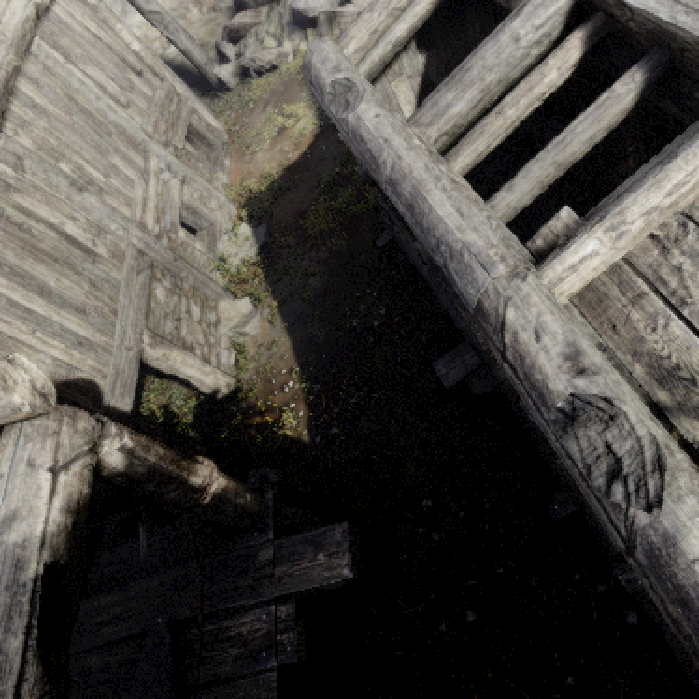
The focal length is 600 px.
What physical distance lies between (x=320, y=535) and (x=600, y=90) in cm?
478

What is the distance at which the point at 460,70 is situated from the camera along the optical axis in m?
5.34

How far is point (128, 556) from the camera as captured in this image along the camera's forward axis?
6164 mm

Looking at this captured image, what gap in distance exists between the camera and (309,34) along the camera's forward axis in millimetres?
12932

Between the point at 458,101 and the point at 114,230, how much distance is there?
5.67 meters

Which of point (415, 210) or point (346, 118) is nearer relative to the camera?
point (415, 210)

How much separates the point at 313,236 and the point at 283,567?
657 centimetres

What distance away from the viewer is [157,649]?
526 centimetres

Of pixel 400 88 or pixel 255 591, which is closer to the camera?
pixel 255 591

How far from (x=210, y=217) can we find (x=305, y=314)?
3151 millimetres

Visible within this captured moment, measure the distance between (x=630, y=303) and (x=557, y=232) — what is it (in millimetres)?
858

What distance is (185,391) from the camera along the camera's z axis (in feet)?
34.5

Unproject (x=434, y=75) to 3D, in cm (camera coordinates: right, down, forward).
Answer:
(107, -341, 748)

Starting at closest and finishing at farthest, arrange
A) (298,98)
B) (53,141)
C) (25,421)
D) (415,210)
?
(25,421), (415,210), (53,141), (298,98)

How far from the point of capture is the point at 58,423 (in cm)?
406

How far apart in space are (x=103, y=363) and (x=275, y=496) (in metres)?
3.37

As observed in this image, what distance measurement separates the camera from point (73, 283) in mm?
7858

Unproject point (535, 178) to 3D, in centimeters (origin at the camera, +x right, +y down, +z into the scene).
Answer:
(146, -133, 465)

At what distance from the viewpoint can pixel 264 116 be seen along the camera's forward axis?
13.0 m

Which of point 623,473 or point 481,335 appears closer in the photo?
point 623,473

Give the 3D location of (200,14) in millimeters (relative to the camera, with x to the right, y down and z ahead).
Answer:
(-3693, -8356, 15109)

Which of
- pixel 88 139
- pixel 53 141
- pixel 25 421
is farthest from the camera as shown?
pixel 88 139

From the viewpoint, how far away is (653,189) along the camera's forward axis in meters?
3.69
